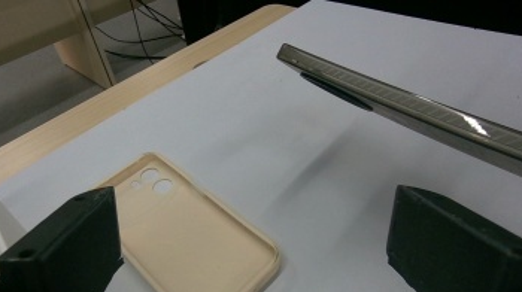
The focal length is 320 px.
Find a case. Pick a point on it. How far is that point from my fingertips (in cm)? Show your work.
Where the fingertips would meet: pixel (255, 200), depth ≈ 11.4 cm
Case: pixel (191, 261), depth ≈ 23.8 cm
Ahead = object depth - fingertip depth = 23.8 - 11.4 = 12.4 cm
Right of the fingertips ≈ -3.6 cm
Down from the fingertips ≈ 5.3 cm
Distance = √(ahead² + right² + down²) = √(12.4² + (-3.6)² + 5.3²) = 14.0 cm
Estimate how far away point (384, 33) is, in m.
0.452
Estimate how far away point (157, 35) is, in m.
2.125
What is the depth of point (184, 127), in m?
0.353
